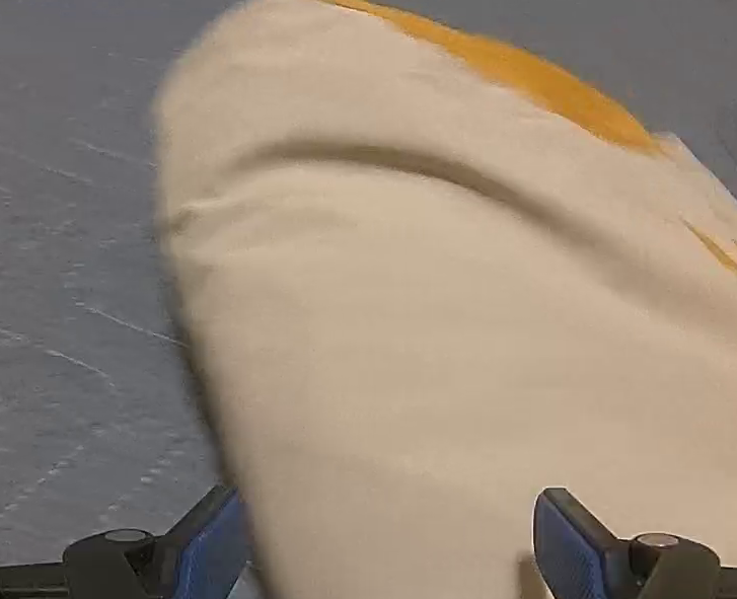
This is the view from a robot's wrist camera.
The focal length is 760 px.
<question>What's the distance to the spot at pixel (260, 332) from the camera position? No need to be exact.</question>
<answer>0.24 m</answer>
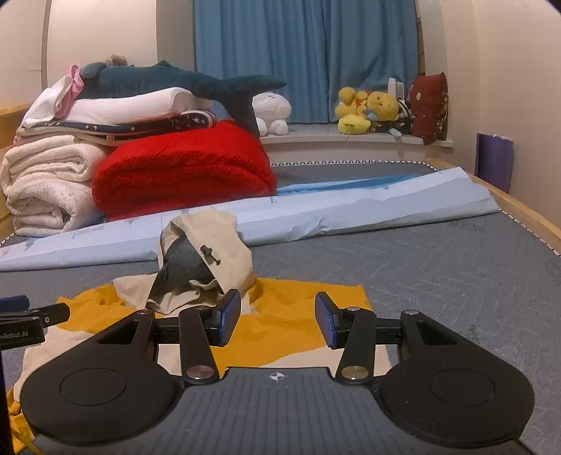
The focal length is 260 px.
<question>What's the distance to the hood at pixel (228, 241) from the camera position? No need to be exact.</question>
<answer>0.42 m</answer>
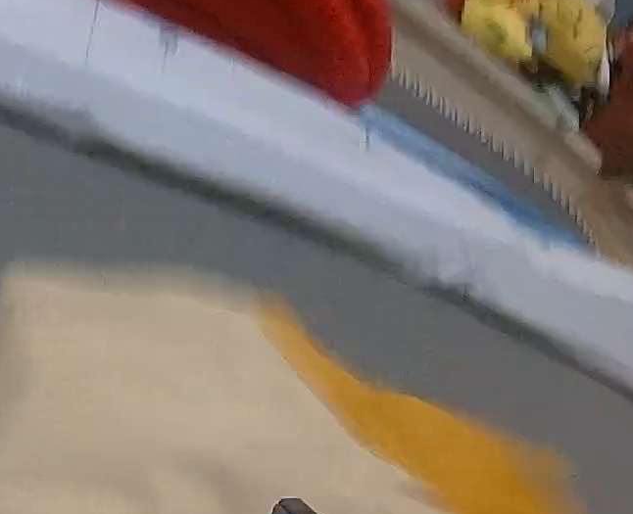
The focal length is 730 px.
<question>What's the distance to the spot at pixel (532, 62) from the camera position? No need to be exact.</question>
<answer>1.46 m</answer>
